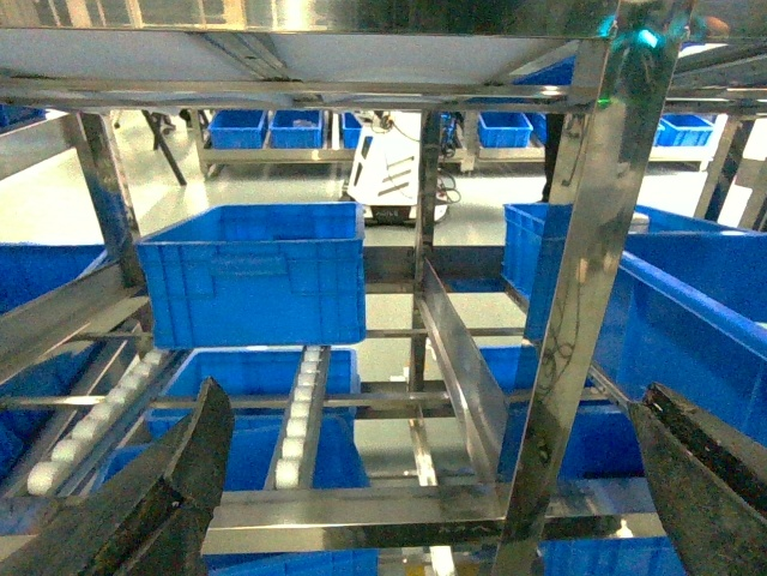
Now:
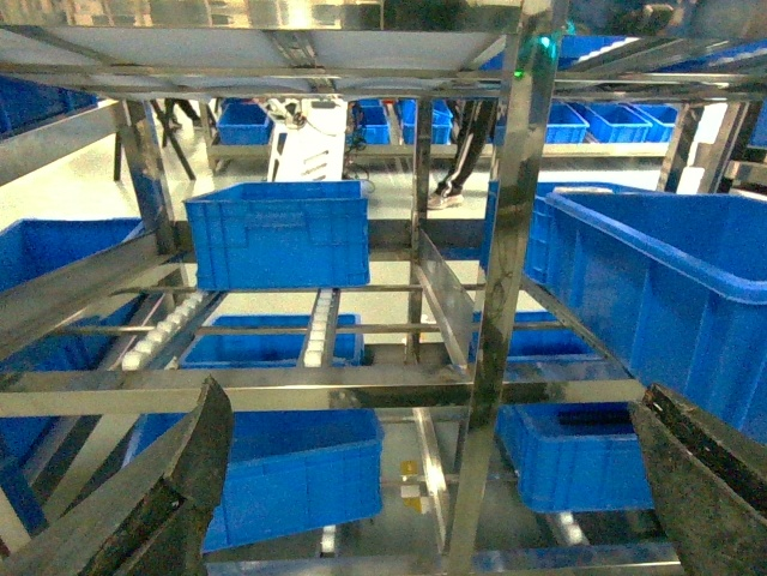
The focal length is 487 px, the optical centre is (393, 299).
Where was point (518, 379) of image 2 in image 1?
[565, 511]
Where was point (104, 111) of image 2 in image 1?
[52, 124]
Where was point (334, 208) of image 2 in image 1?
[322, 250]
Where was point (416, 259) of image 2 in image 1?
[420, 292]
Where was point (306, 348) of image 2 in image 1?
[280, 452]
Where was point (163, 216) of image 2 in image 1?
[129, 243]
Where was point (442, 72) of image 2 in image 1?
[459, 87]
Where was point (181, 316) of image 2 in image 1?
[128, 390]
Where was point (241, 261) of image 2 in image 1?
[207, 314]
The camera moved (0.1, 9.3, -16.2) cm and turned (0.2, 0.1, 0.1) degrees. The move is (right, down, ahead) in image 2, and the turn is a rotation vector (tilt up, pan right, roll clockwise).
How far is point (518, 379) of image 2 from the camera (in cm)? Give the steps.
Same point in image 1: (565, 511)
Lens distortion: small
Corrected for the turn = (565, 511) rotated by (-0.2, -0.1, -0.1) degrees = (565, 513)
Parallax in y = 513 − 379 = 134 px
Pixels from centre = 513 − 299 = 214 px
Depth = (focal length × move down − pixels from centre × move ahead) / parallax = (487 × 9.3 − 214 × (-16.2)) / 134 = (4529.1 − (-3466.8)) / 134 = 7995.9 / 134 = 59.7 cm
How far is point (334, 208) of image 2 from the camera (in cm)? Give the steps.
Same point in image 1: (322, 250)
Lens distortion: small
Corrected for the turn = (322, 250) rotated by (-0.2, -0.1, -0.1) degrees = (321, 252)
Parallax in y = 252 − 208 = 44 px
Pixels from centre = 252 − 299 = -47 px
Depth = (focal length × move down − pixels from centre × move ahead) / parallax = (487 × 9.3 − (-47) × (-16.2)) / 44 = (4529.1 − 761.4) / 44 = 3767.7 / 44 = 85.6 cm
